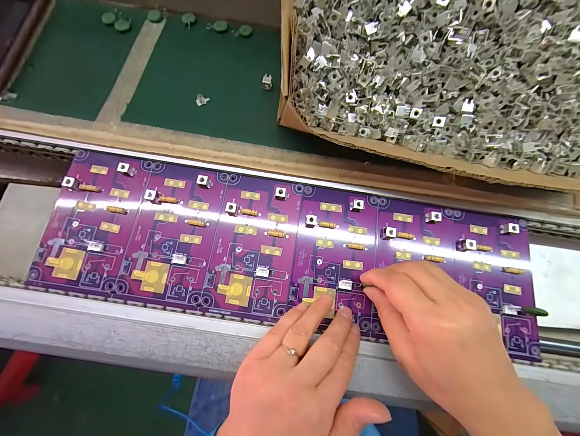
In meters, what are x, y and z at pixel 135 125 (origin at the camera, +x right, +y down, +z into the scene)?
(-0.167, -0.100, 0.264)

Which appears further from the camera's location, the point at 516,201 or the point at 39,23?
the point at 39,23

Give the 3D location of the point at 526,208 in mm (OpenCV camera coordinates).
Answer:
(263, -11, 271)

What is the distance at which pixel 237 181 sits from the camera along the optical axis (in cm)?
26.9

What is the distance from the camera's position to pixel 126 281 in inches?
9.44

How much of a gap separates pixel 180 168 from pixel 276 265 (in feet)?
0.486

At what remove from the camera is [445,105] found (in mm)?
248

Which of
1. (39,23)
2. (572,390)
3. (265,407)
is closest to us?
(265,407)

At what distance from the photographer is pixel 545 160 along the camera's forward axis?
0.239 metres

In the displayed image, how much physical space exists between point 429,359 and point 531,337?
6.37 inches

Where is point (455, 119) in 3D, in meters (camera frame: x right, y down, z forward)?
(0.170, -0.100, 0.251)

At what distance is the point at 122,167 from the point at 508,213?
424mm

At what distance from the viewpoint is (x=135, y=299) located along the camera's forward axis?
0.239 m

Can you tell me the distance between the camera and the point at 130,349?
0.216 m

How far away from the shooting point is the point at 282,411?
0.565 feet

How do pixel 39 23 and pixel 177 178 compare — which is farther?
pixel 39 23

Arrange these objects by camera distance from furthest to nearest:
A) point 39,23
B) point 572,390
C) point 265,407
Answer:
point 39,23
point 572,390
point 265,407

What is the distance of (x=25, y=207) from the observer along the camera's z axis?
37.3 cm

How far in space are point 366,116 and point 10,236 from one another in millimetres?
523

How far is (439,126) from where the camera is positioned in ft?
0.817

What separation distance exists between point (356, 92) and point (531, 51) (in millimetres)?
156

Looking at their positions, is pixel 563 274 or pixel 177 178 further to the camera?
pixel 563 274

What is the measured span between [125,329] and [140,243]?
3.15 inches
